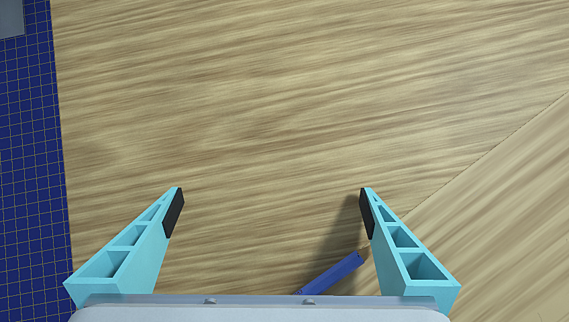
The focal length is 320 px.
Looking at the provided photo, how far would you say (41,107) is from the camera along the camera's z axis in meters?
1.141

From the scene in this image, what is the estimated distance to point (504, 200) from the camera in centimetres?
17.9

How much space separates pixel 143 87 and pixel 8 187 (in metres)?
1.256

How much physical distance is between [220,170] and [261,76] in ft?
0.207

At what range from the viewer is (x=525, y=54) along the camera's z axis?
19.2 cm

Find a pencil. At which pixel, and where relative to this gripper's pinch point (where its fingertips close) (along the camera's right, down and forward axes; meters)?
[336,272], offset (0.035, 0.040, -0.009)

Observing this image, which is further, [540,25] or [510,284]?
[540,25]

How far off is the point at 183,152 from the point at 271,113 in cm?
5.8

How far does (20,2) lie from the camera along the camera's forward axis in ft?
3.911

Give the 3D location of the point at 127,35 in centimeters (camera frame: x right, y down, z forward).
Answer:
(-10.2, -8.1, 20.7)

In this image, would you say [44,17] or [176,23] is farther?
[44,17]

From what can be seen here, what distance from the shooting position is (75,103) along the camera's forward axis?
20.2 cm

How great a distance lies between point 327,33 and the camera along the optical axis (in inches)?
7.89

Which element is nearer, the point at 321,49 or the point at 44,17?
the point at 321,49

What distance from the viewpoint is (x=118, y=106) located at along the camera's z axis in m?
0.201

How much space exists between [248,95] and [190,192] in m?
0.068

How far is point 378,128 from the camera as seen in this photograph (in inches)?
7.49

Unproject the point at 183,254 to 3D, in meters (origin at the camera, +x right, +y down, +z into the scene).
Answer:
(-0.058, 0.054, 0.185)
